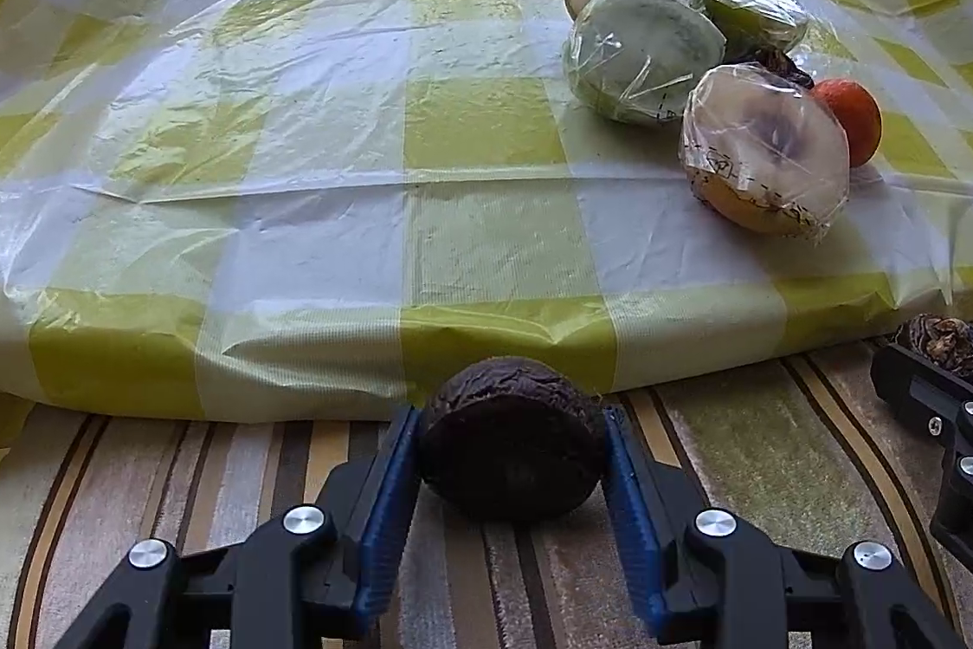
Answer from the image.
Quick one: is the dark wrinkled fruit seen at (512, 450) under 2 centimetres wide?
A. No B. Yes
A
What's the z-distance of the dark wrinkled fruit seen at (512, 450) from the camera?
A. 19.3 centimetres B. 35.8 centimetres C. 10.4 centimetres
C
